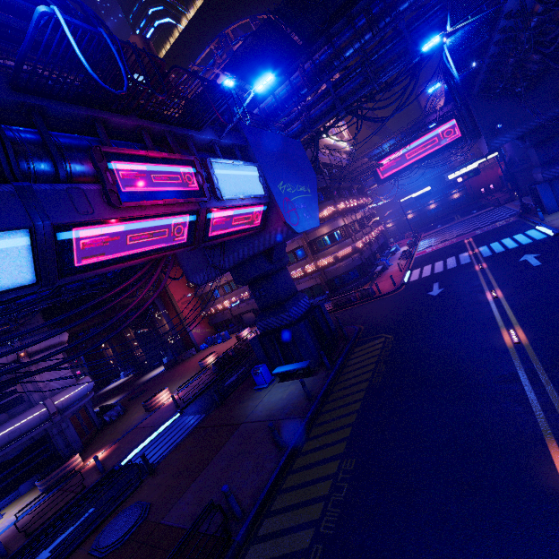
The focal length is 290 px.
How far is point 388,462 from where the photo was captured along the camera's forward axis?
831 cm

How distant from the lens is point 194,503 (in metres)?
10.2

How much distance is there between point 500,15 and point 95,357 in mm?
67301

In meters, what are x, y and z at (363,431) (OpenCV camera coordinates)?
(2.94, 5.32, 10.04)

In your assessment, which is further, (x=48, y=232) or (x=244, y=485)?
(x=244, y=485)

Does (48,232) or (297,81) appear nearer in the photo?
(48,232)

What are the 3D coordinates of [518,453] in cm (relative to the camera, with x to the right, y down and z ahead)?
(574, 418, 684)

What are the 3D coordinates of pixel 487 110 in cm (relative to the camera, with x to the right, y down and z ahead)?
(1795, -1456, 2451)

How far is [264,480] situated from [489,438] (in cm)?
693

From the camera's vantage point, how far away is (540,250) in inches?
723

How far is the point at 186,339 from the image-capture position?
40.2 meters

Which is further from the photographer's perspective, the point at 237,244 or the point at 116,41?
the point at 237,244

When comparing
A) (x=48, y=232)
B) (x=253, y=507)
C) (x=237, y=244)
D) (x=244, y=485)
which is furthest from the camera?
(x=237, y=244)

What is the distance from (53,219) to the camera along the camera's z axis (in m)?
6.46

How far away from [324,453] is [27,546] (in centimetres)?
1447

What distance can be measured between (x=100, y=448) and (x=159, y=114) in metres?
22.2

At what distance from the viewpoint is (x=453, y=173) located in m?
31.4

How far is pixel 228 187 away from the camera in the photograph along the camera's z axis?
1156 cm

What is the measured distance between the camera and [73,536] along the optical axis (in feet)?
39.7

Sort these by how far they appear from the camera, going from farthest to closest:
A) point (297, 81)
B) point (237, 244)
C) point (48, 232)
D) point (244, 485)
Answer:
point (297, 81) > point (237, 244) > point (244, 485) > point (48, 232)

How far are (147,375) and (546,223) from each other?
1856 inches

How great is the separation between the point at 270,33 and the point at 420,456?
2237cm

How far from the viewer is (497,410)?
8269 millimetres
